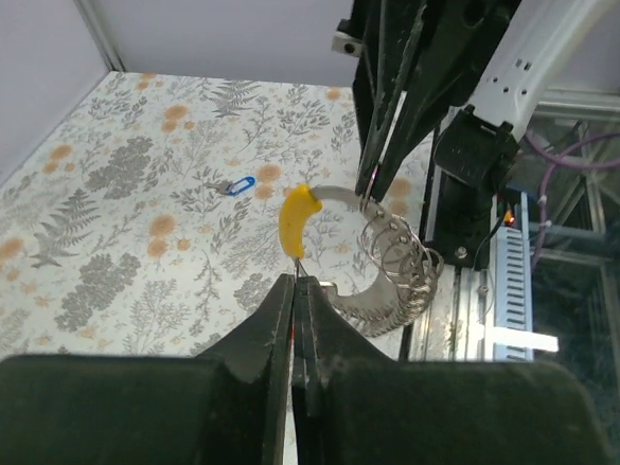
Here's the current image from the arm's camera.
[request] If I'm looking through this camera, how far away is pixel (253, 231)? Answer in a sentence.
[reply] Measured from the camera, pixel (253, 231) is 59.0 centimeters away.
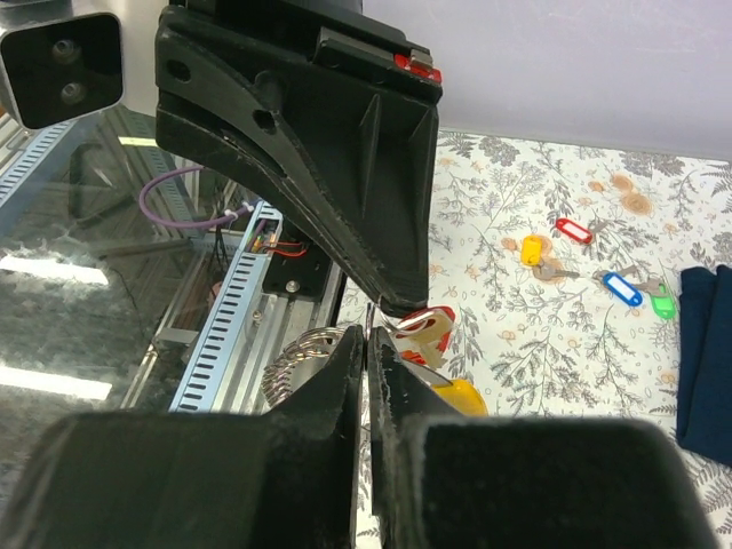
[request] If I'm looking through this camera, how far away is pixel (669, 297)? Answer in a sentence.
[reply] Measured from the camera, pixel (669, 297) is 50.3 centimeters away.
